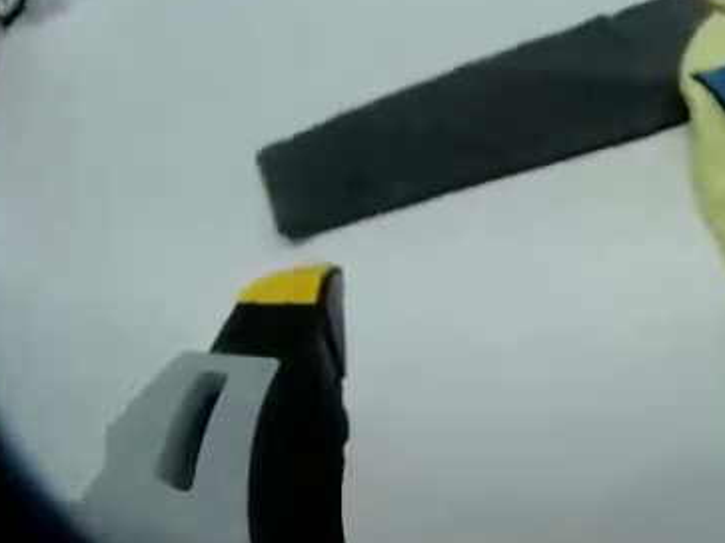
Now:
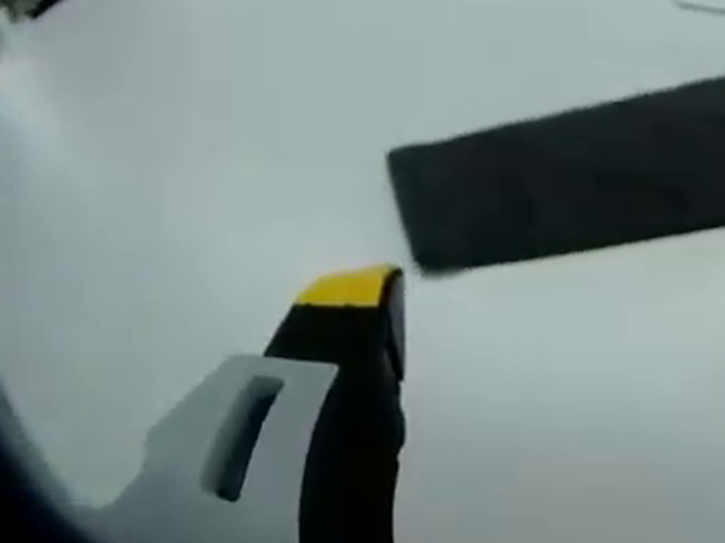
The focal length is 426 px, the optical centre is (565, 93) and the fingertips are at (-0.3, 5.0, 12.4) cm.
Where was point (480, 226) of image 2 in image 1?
[330, 200]
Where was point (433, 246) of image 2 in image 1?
[295, 223]
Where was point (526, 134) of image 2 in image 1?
[362, 117]
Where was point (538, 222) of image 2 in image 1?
[374, 188]
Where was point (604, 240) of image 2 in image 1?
[427, 193]
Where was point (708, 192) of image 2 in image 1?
[522, 140]
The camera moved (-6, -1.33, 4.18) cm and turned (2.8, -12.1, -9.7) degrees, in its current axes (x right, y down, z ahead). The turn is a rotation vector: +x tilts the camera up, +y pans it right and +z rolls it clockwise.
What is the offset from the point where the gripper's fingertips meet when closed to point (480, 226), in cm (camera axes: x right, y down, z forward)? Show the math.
Match in image 1: (330, 200)
Lens distortion: too large to triangulate
Depth by eye ≈ 20.6 cm
Right of the camera ≈ -4.3 cm
Down from the camera ≈ 6.8 cm
From the fingertips = (right, down, depth) − fingertips = (-4.3, 6.8, 20.6) − (-0.3, 5.0, 12.4) = (-4.0, 1.8, 8.2) cm
Between the fingers? no
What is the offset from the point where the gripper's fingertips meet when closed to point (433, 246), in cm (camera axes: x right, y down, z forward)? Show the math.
Match in image 1: (295, 223)
Lens distortion: significant, but it mostly cancels in the depth
Corrected for the turn = (295, 223) rotated by (-2.8, 12.1, 9.7) degrees = (388, 195)
Disparity in y = 195 − 246 = -51 px
Pixels from centre = 195 − 93 = 102 px
Depth = (focal length × move down − pixels from centre × move ahead) / disparity = (426 × (-1.33) − 102 × 4.18) / (-51) = (-566.58 − 426.36) / (-51) = -992.94 / (-51) = 19.5 cm
Right of the camera ≈ -6.5 cm
Down from the camera ≈ 7.6 cm
From the fingertips = (right, down, depth) − fingertips = (-6.5, 7.6, 19.5) − (-0.3, 5.0, 12.4) = (-6.2, 2.6, 7.1) cm
Between the fingers? no
